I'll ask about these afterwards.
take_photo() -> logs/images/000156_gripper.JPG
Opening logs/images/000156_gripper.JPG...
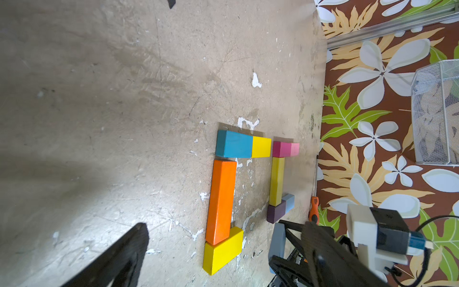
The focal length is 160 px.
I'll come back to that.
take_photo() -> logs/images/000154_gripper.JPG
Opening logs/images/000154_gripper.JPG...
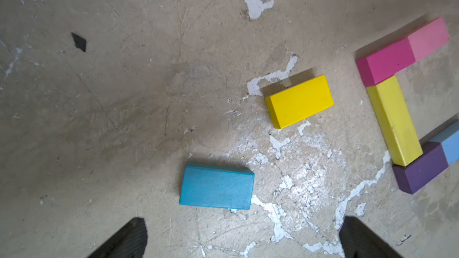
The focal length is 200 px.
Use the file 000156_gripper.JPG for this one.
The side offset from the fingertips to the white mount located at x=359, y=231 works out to 138 millimetres to the right.
